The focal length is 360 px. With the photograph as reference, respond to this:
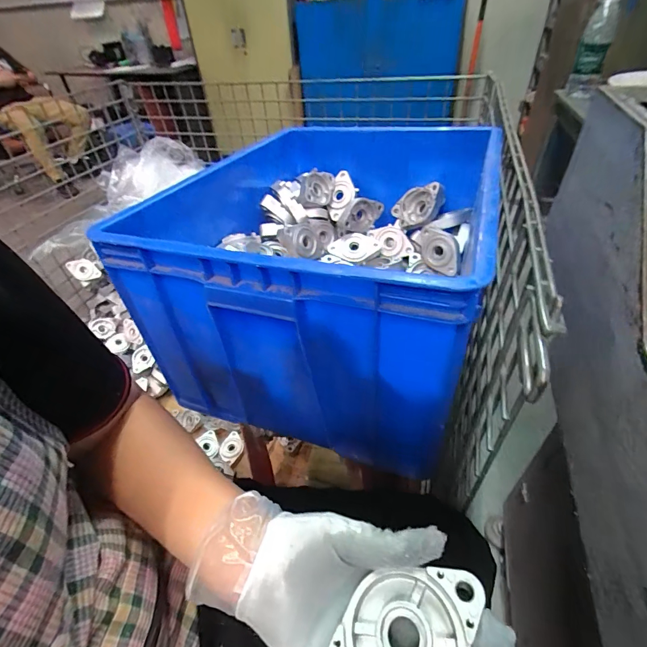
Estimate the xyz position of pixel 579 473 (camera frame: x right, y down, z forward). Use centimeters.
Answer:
(21.9, 12.8, 31.2)

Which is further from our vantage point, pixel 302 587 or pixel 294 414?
pixel 294 414

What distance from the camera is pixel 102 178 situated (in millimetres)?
1173

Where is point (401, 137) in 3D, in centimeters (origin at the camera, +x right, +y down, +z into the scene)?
(15.2, -36.2, 70.8)

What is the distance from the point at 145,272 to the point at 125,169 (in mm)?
1017

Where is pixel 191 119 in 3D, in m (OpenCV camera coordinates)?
(-0.431, -0.664, 1.186)

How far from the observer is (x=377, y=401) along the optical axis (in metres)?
0.393

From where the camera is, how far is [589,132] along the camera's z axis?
1.361ft

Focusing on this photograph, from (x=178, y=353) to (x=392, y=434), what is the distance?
0.288 m

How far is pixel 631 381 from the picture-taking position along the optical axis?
25.4 cm

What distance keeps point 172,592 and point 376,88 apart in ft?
3.782

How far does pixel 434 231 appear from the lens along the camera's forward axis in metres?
0.677

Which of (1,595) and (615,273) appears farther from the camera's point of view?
(615,273)

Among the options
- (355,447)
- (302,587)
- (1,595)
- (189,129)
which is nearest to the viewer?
(1,595)

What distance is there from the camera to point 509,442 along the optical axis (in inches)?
42.70

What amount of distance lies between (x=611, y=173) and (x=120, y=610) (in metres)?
0.555

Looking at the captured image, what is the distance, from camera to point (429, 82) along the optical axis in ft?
3.200

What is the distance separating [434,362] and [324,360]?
11.3 cm

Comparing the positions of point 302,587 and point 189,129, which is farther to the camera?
point 189,129

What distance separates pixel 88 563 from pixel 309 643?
17.0cm

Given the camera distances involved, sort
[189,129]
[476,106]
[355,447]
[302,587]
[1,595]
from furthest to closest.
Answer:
[189,129]
[476,106]
[355,447]
[302,587]
[1,595]

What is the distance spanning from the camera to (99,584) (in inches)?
10.55

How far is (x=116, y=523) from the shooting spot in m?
0.320
